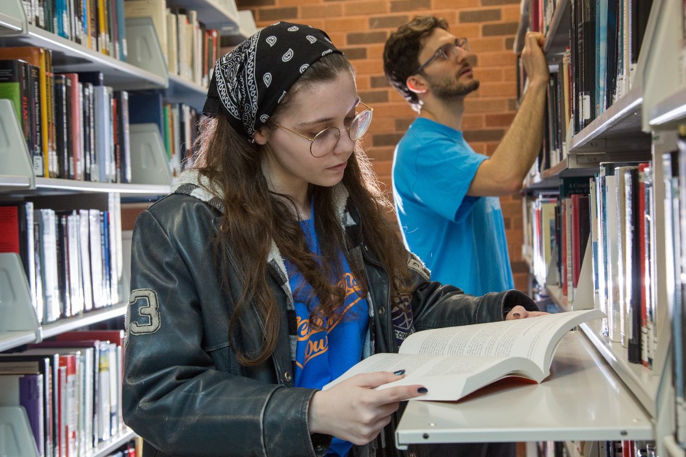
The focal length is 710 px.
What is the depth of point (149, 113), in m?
2.74
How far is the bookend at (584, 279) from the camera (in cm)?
147.3
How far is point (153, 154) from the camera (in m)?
2.71
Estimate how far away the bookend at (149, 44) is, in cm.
265.6
